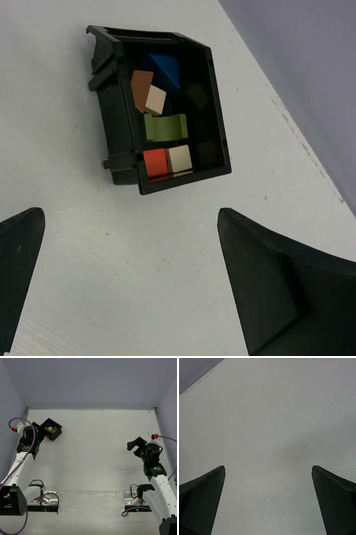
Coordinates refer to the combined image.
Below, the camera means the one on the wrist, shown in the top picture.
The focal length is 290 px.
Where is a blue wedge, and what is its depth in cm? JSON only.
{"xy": [165, 70], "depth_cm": 34.2}
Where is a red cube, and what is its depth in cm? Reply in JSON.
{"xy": [154, 162], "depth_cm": 32.0}
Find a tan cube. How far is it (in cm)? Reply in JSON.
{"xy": [180, 157], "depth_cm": 33.8}
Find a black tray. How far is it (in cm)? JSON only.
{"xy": [113, 111], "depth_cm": 29.6}
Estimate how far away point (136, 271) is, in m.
0.344
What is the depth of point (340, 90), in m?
0.462
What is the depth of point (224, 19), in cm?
44.4
